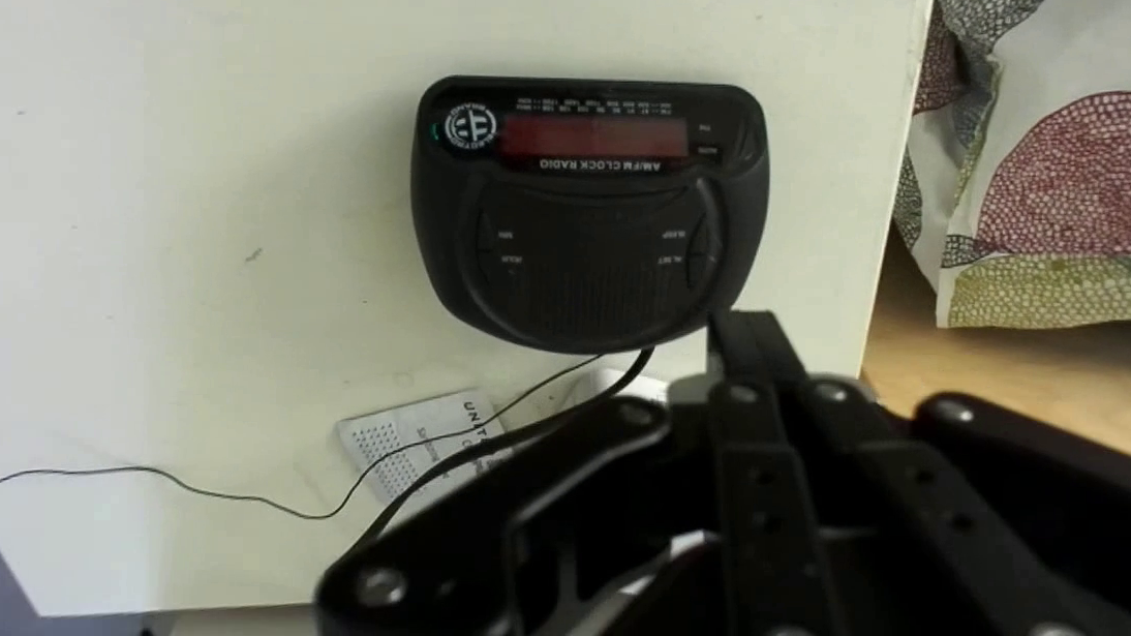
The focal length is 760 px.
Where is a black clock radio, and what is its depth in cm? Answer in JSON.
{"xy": [585, 296], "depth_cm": 28.8}
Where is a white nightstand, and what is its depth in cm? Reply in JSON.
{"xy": [204, 150], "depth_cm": 30.4}
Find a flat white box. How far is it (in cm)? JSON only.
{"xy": [440, 421], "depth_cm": 37.4}
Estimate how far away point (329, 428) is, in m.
0.376
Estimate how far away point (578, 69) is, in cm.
29.4
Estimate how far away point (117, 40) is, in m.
0.281
